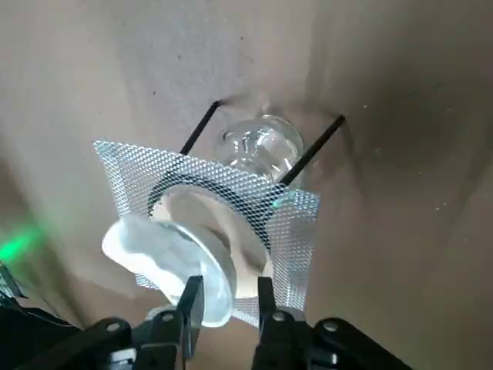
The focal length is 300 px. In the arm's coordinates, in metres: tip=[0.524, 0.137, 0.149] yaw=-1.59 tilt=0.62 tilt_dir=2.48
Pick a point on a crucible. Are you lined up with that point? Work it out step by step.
Crucible: at (217, 271)
Going straight down, the gripper lands at: (231, 290)
Gap right in the image ≈ -0.008 m
Gap up in the image ≈ 0.011 m
Image right, in the arm's axes = (cos(yaw), sin(yaw)) = (cos(-1.59), sin(-1.59)) = (-0.019, -1.000)
Image up, in the arm's axes = (-sin(yaw), cos(yaw)) = (1.000, -0.019)
Move = gap right × image right + gap up × image up = -0.008 × (-0.019, -1.000) + 0.011 × (1.000, -0.019) = (0.011, 0.008) m
Goal = tip + move = (0.524, 0.137) + (0.011, 0.008) = (0.535, 0.145) m
Length of the move = √(0.011² + 0.008²) = 0.014 m
Lined up (within 0.02 m)? 0.014 < 0.02, so yes
